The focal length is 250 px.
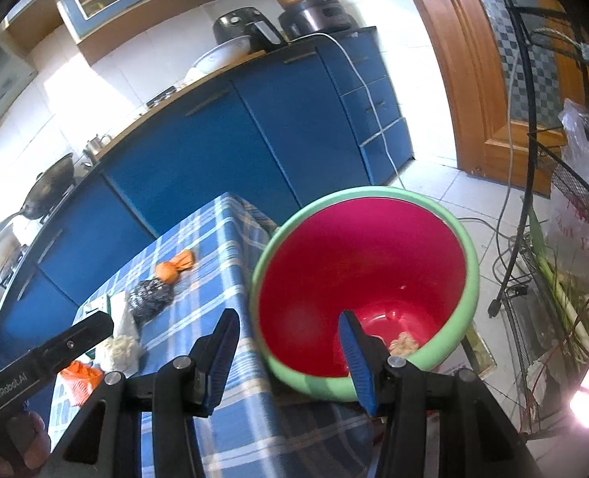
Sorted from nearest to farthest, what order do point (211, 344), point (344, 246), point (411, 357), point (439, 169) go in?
point (211, 344) → point (411, 357) → point (344, 246) → point (439, 169)

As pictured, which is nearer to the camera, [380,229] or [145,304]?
[145,304]

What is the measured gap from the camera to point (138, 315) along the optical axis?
0.854 ft

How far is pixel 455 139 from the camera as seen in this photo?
0.893 m

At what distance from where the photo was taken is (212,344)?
86 millimetres

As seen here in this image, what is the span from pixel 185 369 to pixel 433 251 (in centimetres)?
29.1

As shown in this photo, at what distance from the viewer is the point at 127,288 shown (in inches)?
15.04

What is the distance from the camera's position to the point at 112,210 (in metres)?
0.570

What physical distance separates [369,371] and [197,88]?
2.532 feet

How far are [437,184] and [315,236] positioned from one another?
1007 mm

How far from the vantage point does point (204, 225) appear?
0.396 metres

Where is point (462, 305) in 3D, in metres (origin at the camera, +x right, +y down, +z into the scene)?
(0.121, 0.046, 0.142)

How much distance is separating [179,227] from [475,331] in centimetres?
59.3

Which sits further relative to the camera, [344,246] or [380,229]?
[344,246]

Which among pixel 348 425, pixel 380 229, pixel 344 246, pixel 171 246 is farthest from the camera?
pixel 171 246

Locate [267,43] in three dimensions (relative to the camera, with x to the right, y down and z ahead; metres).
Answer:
(-0.099, -0.757, 0.718)

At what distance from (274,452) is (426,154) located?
142.8 cm

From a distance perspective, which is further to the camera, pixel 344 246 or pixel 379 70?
pixel 379 70

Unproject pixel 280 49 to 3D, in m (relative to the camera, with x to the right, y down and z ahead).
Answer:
(-0.043, -0.654, 0.660)

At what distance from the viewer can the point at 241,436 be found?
123 mm

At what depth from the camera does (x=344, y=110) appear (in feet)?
2.962

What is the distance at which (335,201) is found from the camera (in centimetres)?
31.9

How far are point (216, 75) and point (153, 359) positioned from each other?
72.1 centimetres
